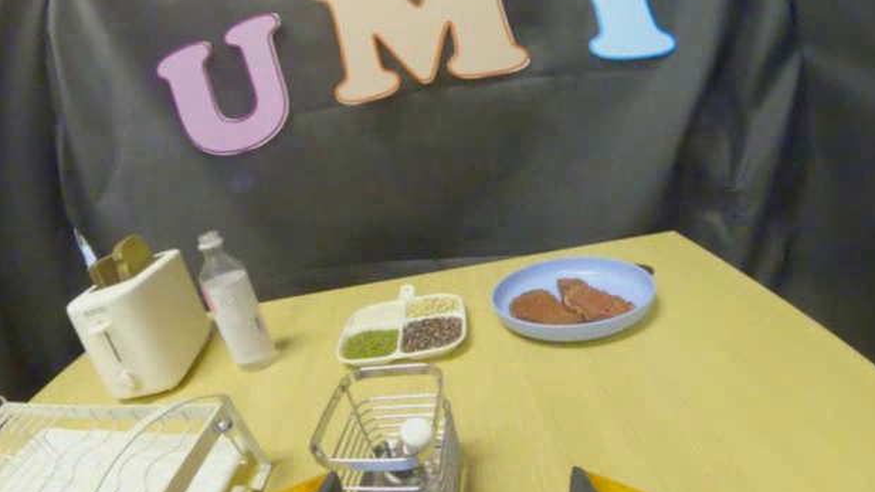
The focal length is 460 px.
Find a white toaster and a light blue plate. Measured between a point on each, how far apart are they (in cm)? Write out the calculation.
White toaster: pixel (141, 321), depth ≈ 49.4 cm
Light blue plate: pixel (613, 274), depth ≈ 56.5 cm
Offset in the image plane ≈ 60.6 cm
Depth offset = 56.5 − 49.4 = 7.1 cm
Total distance = √(offset in the image plane² + depth offset²) = √(60.6² + 7.1²) = 61.0 cm
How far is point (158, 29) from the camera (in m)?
0.69
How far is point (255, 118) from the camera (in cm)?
78.1
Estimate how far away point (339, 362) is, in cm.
53.8
